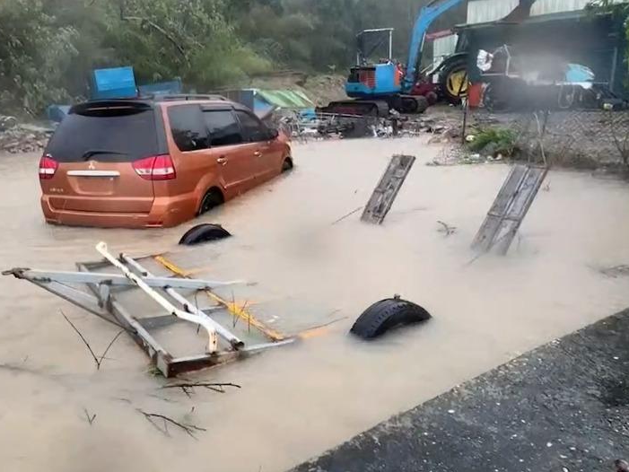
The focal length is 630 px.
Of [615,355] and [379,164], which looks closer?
[615,355]

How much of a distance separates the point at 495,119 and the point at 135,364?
16.3 m

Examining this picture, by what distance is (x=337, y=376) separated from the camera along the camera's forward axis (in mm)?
3826

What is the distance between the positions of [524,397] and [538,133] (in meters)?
9.64

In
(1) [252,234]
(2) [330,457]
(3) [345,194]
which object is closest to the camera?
(2) [330,457]

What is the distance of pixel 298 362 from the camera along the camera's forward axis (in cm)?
400

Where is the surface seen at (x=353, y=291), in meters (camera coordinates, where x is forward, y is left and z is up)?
(5.43, -0.32, -0.47)

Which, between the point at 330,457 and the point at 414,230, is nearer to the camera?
the point at 330,457

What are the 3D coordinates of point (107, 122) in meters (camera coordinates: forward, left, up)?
(6.59, 2.24, 1.23)

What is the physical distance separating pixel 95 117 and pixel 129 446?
4553 mm

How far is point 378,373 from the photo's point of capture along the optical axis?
388 centimetres

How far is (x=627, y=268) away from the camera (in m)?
5.90

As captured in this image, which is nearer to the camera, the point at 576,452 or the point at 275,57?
the point at 576,452

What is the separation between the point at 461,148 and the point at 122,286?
1011 centimetres

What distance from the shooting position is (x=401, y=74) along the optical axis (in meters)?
23.1

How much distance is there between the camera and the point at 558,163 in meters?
11.3

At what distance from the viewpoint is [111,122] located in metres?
6.58

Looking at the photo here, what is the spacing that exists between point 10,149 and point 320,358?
1480 centimetres

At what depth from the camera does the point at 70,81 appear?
70.5ft

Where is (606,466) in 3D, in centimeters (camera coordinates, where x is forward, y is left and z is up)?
(301, -131, -105)

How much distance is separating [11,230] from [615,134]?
10160 mm

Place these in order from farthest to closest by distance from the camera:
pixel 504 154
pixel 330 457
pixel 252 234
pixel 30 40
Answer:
pixel 30 40, pixel 504 154, pixel 252 234, pixel 330 457

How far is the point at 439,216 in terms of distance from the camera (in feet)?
26.3
